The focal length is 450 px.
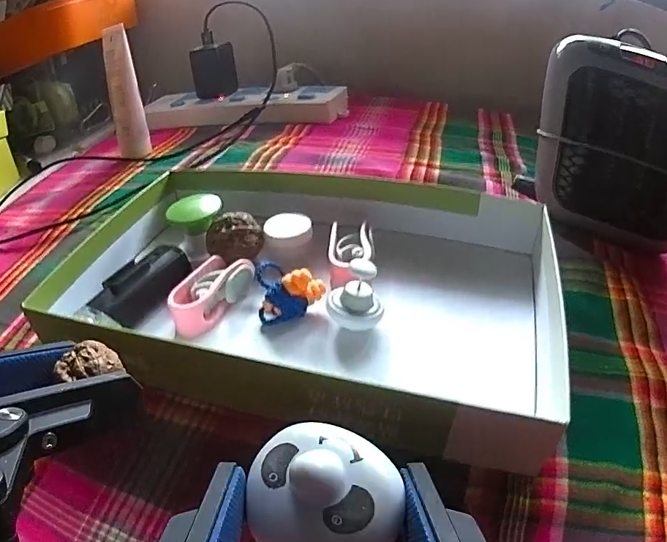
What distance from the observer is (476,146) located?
0.40 m

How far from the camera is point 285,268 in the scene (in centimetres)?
24.6

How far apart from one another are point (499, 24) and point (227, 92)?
35.0cm

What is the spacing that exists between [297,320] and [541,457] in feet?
0.41

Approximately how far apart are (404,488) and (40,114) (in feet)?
2.16

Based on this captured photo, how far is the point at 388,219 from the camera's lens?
0.873ft

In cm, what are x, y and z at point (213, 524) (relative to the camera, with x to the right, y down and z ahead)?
(-2.5, 5.2, 8.1)

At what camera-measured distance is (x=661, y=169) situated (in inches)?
8.61

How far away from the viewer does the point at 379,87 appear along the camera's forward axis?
583mm

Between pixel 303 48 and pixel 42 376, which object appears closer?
pixel 42 376

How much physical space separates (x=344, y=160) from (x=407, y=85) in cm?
28.3

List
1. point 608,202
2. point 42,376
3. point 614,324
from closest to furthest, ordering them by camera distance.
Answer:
point 42,376 → point 614,324 → point 608,202

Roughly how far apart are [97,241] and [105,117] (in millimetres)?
464

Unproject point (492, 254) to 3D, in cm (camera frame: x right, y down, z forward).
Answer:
(9.1, -1.2, 24.9)

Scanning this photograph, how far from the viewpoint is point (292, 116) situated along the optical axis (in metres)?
0.46

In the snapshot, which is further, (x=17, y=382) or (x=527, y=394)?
(x=527, y=394)

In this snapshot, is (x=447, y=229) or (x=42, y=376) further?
(x=447, y=229)

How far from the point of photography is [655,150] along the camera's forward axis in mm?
218

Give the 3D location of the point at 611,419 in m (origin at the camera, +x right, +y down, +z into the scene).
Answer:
(0.121, 0.057, 0.159)

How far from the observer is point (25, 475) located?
0.247ft

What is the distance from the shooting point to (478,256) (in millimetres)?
249

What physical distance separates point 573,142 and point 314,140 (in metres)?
0.24

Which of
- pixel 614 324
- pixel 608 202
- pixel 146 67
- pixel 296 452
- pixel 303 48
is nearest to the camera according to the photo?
pixel 296 452
